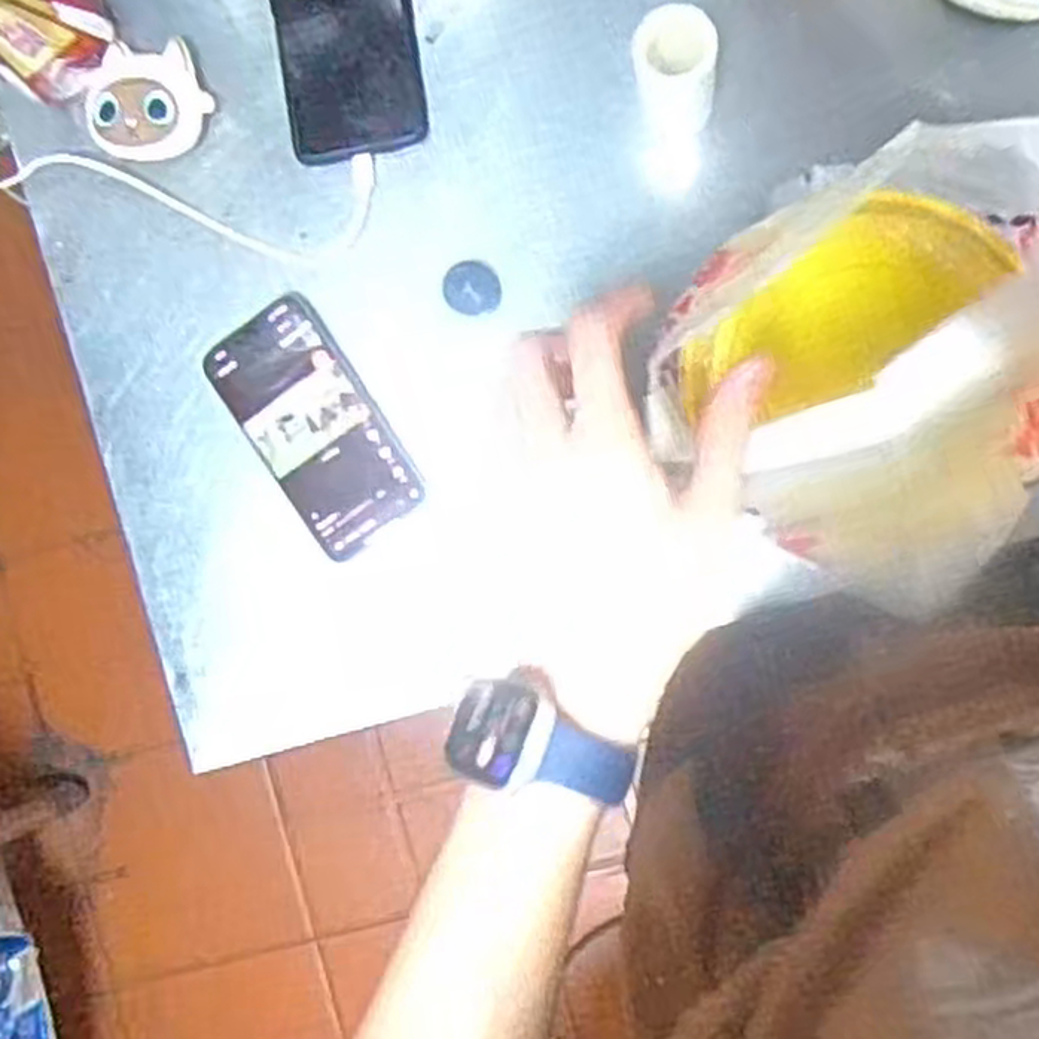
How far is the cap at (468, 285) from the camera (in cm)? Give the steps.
Edge pixels: (441, 288), (502, 288)
Actual size ≈ 3.3 cm
Size in the image = 502 - 441 = 61 px
Focal length ≈ 1100 px
Distance = focal length · actual size / size in the image = 1100 · 3.3 / 61 = 59.5 cm
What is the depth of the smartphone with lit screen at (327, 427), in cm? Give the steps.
Edge pixels: (248, 320), (387, 527)
Actual size ≈ 13.9 cm
Size in the image = √((387 - 248)² + (527 - 320)²) = 249 px
Distance = focal length · actual size / size in the image = 1100 · 13.9 / 249 = 61.4 cm
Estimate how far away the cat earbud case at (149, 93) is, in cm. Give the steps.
Edge pixels: (82, 103), (216, 103)
Actual size ≈ 7.5 cm
Size in the image = 216 - 82 = 134 px
Distance = focal length · actual size / size in the image = 1100 · 7.5 / 134 = 61.6 cm
